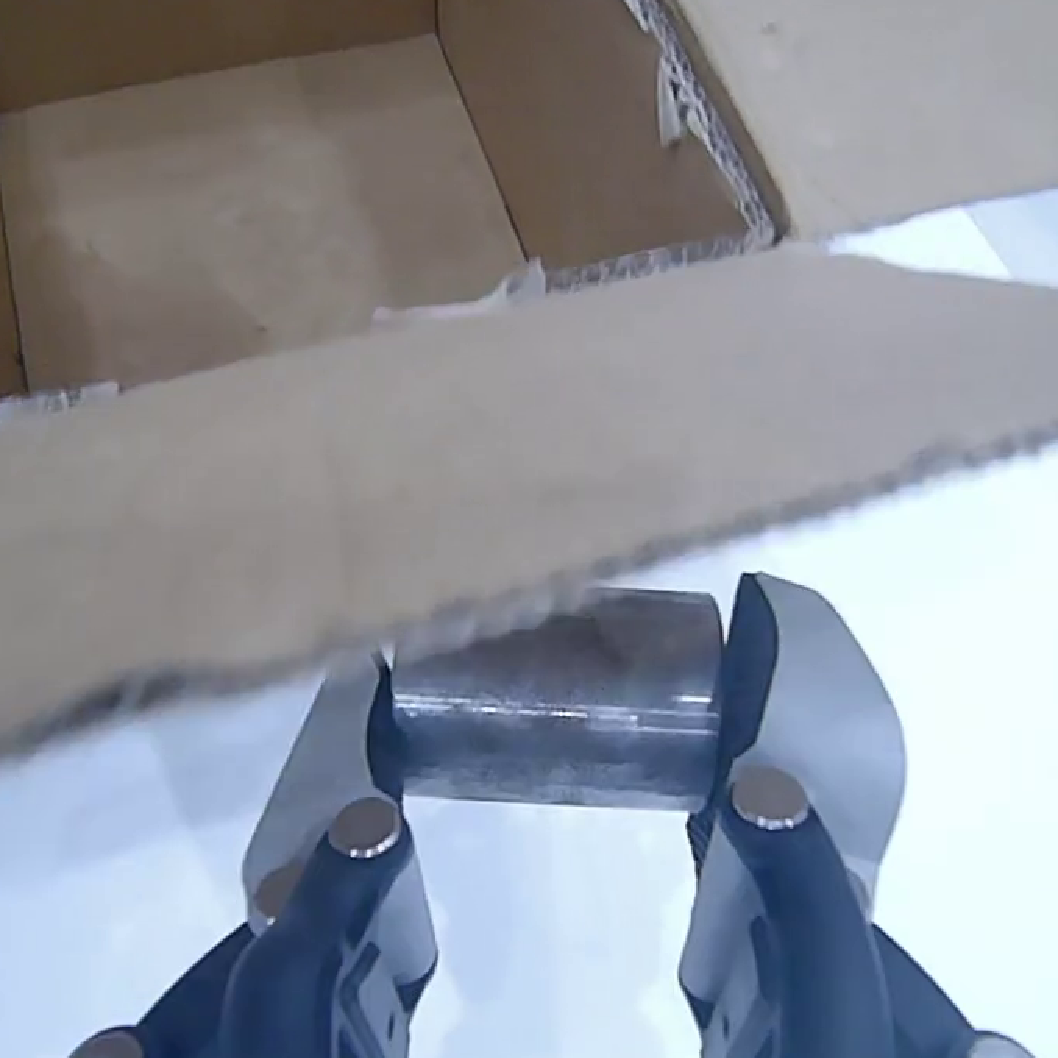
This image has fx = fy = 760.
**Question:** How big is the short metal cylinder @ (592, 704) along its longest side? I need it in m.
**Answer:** 0.047 m

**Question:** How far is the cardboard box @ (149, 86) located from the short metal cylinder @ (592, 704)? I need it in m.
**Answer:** 0.421 m

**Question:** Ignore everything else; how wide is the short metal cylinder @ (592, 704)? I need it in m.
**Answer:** 0.029 m

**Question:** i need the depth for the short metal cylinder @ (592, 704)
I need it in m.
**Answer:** 0.110 m

